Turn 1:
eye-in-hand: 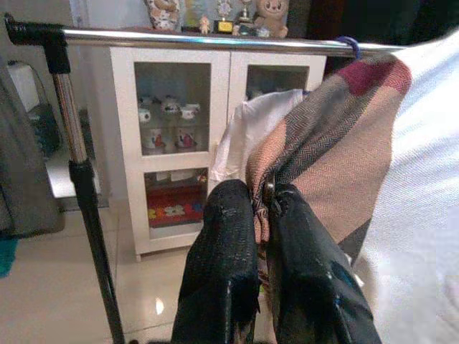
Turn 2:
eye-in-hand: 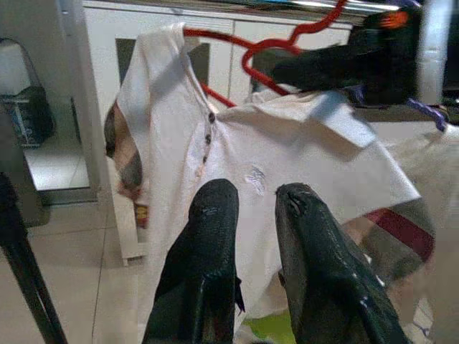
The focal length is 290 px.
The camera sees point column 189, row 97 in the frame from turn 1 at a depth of 99 centimetres.
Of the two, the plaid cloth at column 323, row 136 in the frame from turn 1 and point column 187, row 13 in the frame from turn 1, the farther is point column 187, row 13 in the frame from turn 1.
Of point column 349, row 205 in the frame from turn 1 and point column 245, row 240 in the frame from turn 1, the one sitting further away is point column 349, row 205 in the frame from turn 1.
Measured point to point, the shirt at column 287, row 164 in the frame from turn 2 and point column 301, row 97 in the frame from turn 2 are 7 centimetres apart.
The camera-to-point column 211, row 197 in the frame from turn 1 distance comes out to 8 centimetres.
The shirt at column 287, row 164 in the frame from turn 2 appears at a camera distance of 28 centimetres.
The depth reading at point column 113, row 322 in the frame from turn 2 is 89 centimetres.
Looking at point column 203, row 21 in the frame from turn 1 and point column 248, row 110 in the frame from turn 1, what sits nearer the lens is point column 248, row 110 in the frame from turn 1.
